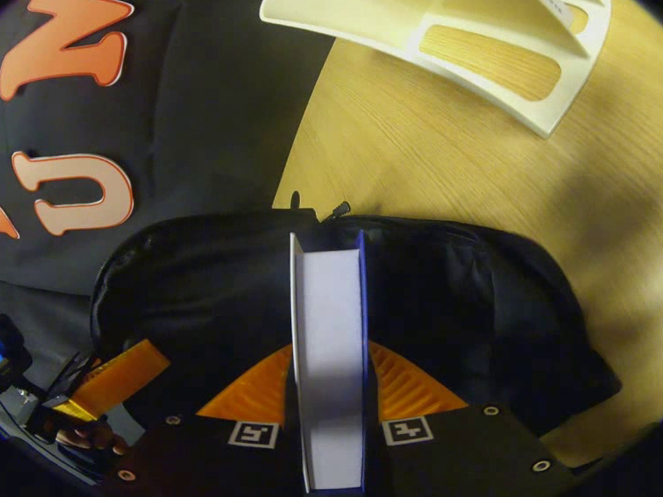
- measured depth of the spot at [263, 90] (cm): 45
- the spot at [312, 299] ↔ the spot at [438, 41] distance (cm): 35
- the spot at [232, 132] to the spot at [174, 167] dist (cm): 15
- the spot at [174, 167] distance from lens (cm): 52
